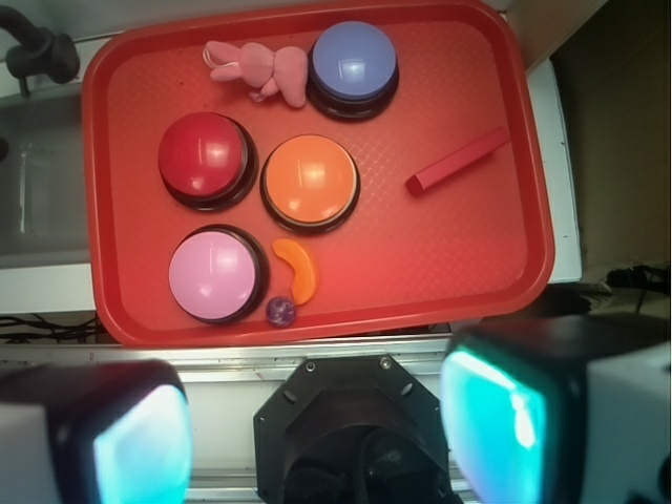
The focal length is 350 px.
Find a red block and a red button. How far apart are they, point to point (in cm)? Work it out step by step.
Red block: at (459, 162), depth ≈ 29.1 cm
Red button: at (205, 156), depth ≈ 28.3 cm
Offset in the image plane ≈ 21.3 cm
Depth offset = 29.1 − 28.3 = 0.8 cm
Straight-line distance = √(offset in the image plane² + depth offset²) = √(21.3² + 0.8²) = 21.3 cm
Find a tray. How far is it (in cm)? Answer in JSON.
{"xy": [473, 263], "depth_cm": 31.3}
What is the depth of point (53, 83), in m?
0.324
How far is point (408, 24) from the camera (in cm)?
32.8
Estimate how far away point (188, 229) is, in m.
0.313
